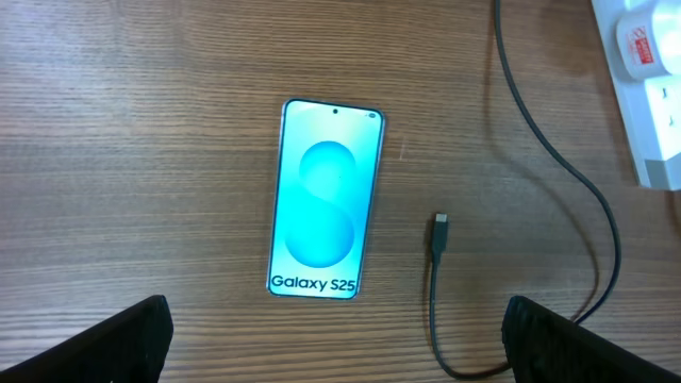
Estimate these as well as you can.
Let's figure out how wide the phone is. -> Roughly 70 mm.
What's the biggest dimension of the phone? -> Roughly 143 mm.
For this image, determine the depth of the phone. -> Roughly 241 mm.
